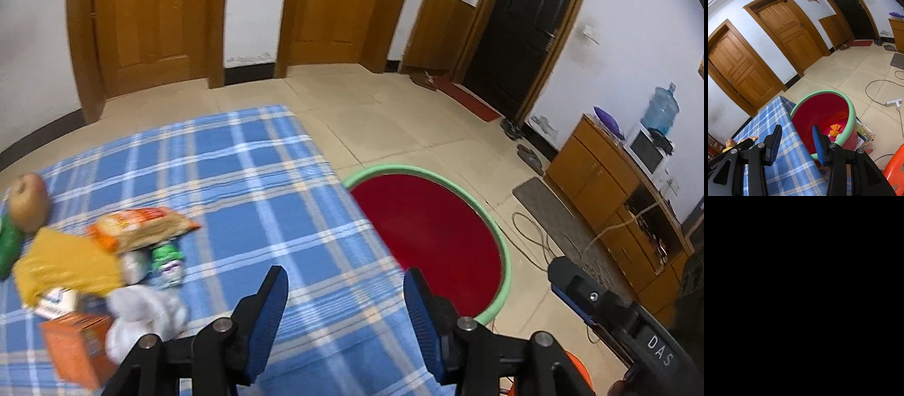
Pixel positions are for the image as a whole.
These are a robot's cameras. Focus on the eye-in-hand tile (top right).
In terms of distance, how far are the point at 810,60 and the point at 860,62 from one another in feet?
3.93

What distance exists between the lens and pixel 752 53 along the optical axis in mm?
1355

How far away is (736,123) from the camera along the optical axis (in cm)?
160.9

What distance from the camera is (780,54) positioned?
1593 millimetres

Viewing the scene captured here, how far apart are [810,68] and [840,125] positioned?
180.8 centimetres

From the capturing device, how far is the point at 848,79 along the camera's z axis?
3.773ft

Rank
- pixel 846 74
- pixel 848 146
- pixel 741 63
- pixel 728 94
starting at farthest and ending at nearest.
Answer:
pixel 741 63, pixel 728 94, pixel 846 74, pixel 848 146

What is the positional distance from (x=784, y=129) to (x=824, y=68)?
165.8cm

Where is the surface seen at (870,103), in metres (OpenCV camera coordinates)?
(0.605, 0.039, 0.743)

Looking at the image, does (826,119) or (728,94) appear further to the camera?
(728,94)

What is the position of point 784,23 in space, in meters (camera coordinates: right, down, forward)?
(-0.415, -1.633, 1.541)

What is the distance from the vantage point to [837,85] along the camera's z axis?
118.6 centimetres

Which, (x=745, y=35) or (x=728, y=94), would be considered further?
(x=728, y=94)

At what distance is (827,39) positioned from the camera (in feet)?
6.24

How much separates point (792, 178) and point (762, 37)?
188.7cm

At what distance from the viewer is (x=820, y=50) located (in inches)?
83.67

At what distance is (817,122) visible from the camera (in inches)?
17.42

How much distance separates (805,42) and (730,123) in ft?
8.25

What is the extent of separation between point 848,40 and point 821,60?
3.665 feet

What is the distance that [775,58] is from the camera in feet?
5.19

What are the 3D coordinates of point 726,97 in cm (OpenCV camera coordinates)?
(-151.4, -3.3, 135.8)

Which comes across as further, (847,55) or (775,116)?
(847,55)

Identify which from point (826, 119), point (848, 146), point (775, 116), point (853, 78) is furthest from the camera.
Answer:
point (853, 78)
